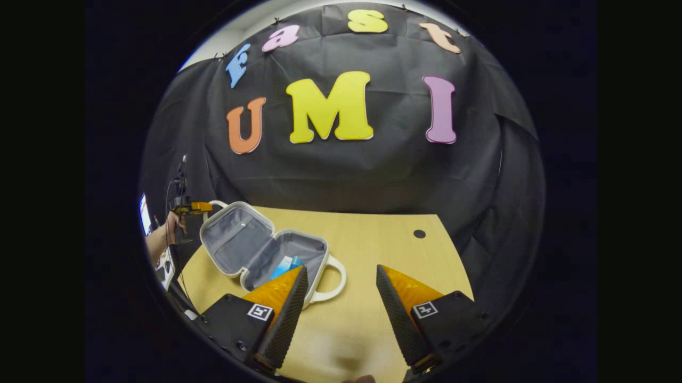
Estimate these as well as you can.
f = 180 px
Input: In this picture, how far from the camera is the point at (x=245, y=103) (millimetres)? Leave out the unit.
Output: 661
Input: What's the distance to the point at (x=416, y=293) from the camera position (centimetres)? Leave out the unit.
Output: 9.0
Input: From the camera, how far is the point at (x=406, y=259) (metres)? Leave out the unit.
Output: 0.512
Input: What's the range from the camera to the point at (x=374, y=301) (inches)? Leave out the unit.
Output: 14.6
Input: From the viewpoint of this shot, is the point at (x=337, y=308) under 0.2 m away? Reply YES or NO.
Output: NO
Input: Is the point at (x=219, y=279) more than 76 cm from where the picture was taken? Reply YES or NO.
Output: NO
